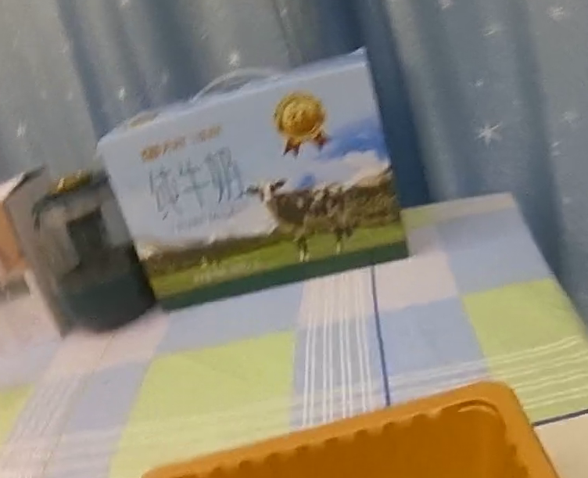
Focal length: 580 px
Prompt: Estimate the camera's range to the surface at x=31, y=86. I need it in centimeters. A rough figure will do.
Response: 94 centimeters

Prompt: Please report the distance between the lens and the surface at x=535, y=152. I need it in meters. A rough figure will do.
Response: 0.69 meters

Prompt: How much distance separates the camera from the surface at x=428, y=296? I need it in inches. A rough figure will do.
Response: 20 inches

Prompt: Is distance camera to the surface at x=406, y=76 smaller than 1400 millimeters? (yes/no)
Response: Yes

